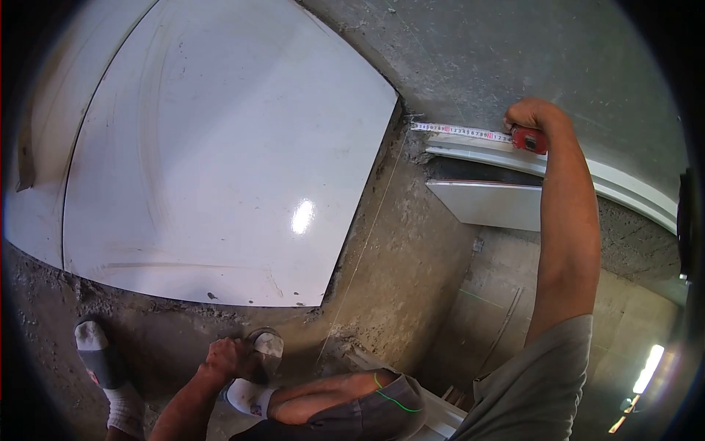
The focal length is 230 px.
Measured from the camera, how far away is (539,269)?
7.33 inches

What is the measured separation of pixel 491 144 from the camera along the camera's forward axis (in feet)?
1.413

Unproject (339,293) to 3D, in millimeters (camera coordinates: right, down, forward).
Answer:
(-33, 170, 555)

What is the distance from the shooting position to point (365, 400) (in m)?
0.234

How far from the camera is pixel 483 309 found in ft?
4.381

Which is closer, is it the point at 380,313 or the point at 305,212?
the point at 305,212

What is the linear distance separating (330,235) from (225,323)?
0.901 feet

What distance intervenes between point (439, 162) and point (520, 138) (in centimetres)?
45.5

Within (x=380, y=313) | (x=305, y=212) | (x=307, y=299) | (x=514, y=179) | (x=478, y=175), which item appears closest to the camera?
(x=305, y=212)

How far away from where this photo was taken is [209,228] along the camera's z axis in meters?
0.265

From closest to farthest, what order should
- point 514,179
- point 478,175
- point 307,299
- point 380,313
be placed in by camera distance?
point 307,299
point 514,179
point 478,175
point 380,313

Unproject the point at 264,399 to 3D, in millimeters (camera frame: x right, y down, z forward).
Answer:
(-171, 340, 319)

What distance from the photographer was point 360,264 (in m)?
0.597

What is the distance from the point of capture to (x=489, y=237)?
4.728ft

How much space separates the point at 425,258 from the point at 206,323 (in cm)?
80.4

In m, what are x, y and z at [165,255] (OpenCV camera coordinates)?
(-0.254, 0.040, 0.227)

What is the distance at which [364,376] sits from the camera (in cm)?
28.0

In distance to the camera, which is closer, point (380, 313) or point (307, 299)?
point (307, 299)

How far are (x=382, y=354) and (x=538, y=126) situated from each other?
101.0 cm

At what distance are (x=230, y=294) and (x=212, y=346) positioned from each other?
0.141 meters

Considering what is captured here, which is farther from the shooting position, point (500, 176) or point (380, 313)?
point (380, 313)

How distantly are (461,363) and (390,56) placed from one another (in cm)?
184.6

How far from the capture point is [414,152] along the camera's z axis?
59.4cm
